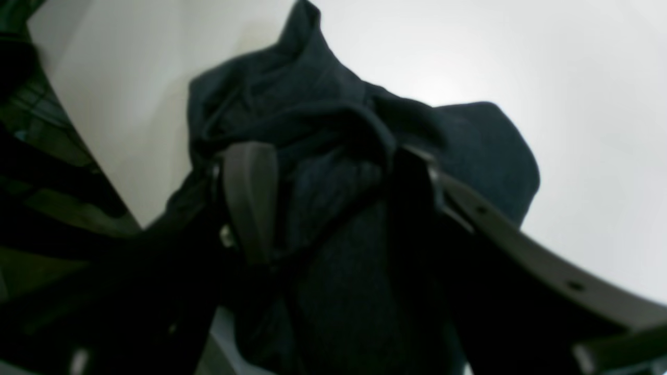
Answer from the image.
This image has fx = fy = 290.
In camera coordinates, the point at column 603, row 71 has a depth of 18.6 cm.
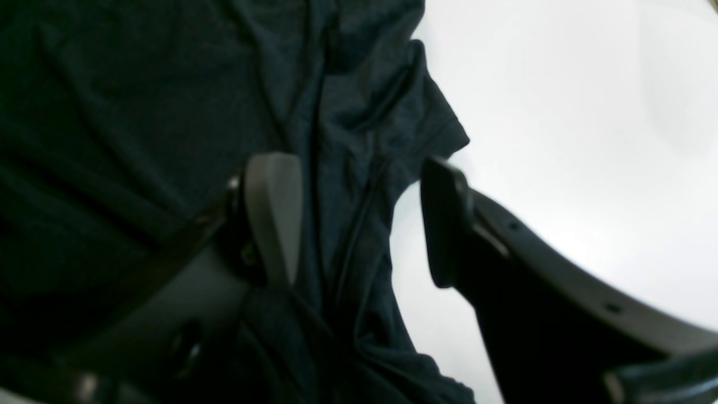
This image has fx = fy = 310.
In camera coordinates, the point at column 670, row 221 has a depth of 21.0 cm.
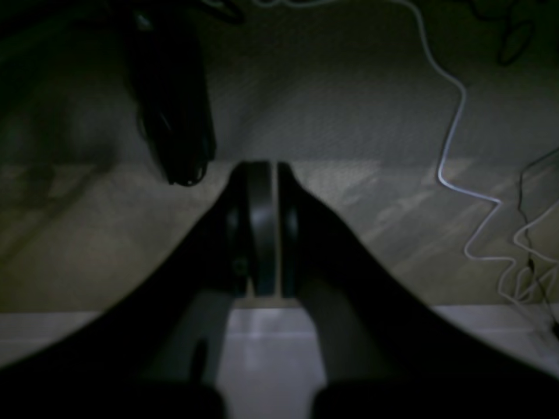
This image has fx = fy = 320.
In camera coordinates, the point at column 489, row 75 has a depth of 56.8 cm.
